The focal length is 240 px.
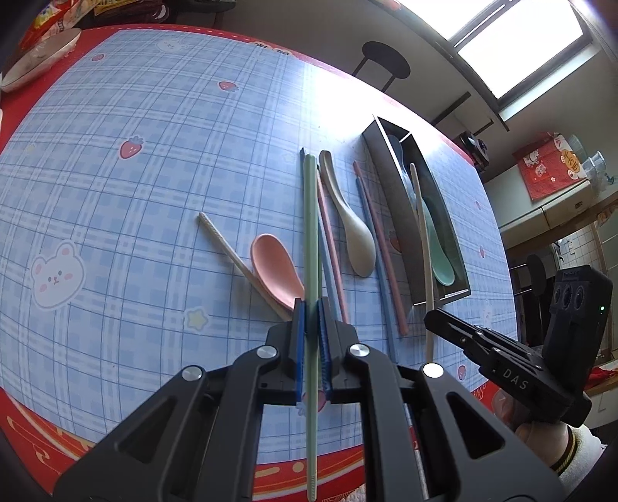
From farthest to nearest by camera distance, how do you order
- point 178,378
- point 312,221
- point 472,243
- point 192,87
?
point 472,243
point 192,87
point 312,221
point 178,378

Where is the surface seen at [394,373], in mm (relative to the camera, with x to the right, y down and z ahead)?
(28, 41, 67)

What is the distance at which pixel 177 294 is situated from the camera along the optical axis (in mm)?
159

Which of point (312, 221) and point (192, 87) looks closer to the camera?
point (312, 221)

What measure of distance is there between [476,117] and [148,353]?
187.8 cm

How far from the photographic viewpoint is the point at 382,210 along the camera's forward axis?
0.30 metres

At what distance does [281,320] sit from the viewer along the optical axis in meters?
0.19

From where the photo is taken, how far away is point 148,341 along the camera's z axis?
0.446ft

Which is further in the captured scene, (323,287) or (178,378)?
(323,287)

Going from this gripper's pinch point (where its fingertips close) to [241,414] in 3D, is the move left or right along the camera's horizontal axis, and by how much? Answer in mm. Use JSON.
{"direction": "left", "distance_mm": 18}

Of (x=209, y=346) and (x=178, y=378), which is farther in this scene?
(x=209, y=346)

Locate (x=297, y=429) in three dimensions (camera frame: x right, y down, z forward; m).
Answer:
(-0.010, 0.153, 0.160)

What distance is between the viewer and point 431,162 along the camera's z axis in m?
0.44

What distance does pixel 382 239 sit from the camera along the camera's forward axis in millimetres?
271

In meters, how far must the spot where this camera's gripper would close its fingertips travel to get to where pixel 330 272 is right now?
0.09

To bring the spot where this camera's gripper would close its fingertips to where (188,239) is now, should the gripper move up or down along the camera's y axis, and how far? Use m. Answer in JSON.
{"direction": "up", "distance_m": 0.042}

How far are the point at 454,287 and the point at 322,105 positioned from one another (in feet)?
1.11

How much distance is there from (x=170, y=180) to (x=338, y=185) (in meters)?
0.19

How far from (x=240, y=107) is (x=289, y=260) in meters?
0.20

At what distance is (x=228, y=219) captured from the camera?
19.9 cm

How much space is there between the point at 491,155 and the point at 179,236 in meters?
2.19

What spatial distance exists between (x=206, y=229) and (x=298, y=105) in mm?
232

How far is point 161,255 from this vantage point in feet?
0.53

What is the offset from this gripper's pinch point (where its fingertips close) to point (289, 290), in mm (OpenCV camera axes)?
(-15, 0, 61)

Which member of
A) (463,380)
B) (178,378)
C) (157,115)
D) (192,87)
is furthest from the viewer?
(463,380)

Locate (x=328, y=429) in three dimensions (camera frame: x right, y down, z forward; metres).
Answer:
(0.017, 0.164, 0.170)

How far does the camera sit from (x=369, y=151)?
1.096ft
